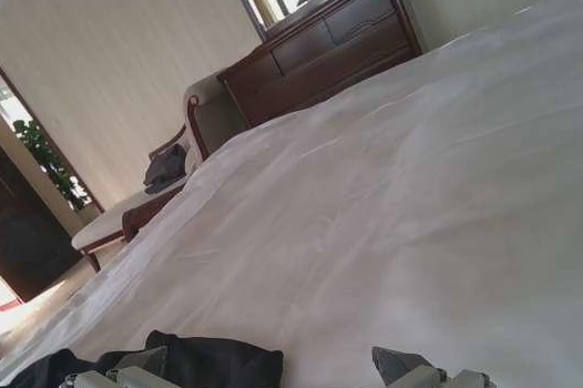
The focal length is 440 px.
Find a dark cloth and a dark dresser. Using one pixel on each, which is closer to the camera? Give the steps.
Dark cloth: pixel (167, 169), depth ~ 326.0 cm
Dark dresser: pixel (351, 36), depth ~ 244.4 cm
Compare the depths: 244.4 < 326.0
Closer to the camera: dark dresser
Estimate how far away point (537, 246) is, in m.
0.27
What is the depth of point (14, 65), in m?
3.92
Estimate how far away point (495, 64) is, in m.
0.60
